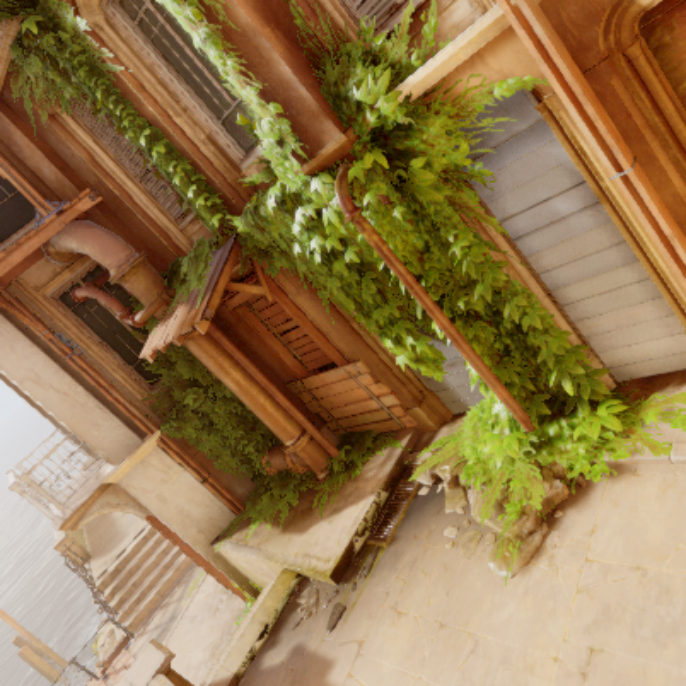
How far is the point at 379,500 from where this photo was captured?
8.87 meters

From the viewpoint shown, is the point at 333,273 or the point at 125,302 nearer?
the point at 333,273

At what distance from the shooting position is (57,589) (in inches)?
2057

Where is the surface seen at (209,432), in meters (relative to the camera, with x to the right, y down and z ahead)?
(-2.61, 1.70, 11.59)

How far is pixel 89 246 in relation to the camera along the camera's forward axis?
29.7ft

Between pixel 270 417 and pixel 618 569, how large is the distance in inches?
247

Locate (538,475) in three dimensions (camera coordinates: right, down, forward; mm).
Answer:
(2373, 1555, 6597)

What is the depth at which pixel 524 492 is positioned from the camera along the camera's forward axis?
6593 mm

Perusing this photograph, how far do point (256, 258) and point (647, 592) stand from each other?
6.33 m

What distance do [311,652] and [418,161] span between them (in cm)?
638

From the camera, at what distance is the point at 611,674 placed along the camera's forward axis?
15.6ft

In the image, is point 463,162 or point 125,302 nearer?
point 463,162

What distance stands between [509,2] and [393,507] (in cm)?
698

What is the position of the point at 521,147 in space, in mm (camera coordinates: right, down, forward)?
(1893, -2078, 5408)

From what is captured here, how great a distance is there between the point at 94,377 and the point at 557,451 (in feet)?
28.4

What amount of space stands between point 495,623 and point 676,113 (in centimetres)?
533

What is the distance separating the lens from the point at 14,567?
70.8m

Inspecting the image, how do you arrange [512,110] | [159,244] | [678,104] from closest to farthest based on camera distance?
[678,104], [512,110], [159,244]

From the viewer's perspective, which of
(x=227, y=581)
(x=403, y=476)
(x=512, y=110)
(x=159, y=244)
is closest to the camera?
(x=512, y=110)

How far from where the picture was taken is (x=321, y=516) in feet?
31.5

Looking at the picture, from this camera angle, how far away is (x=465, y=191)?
5.84m

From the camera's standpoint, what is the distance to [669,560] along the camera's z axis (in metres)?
5.00

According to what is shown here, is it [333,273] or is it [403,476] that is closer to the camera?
[333,273]
